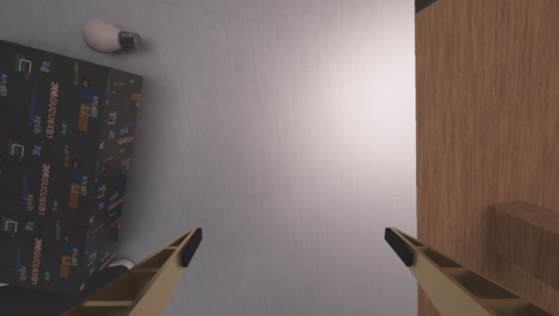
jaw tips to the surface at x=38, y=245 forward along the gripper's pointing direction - 6.8 centimeters
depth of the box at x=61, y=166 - 20.3 centimeters
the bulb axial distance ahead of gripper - 10.6 centimeters
